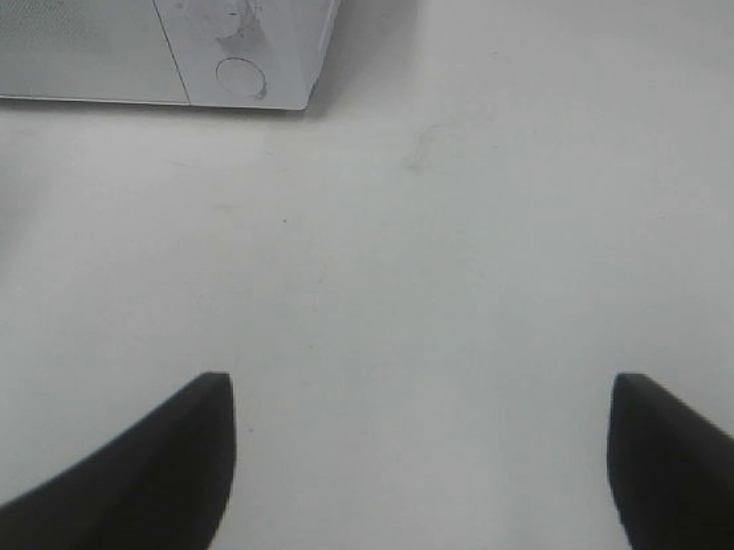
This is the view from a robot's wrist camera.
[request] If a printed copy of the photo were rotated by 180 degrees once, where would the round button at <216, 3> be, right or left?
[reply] right
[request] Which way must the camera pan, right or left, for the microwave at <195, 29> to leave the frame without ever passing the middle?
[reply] right
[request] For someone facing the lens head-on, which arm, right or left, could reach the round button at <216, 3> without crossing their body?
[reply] right
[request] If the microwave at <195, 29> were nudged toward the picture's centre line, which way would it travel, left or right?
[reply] right
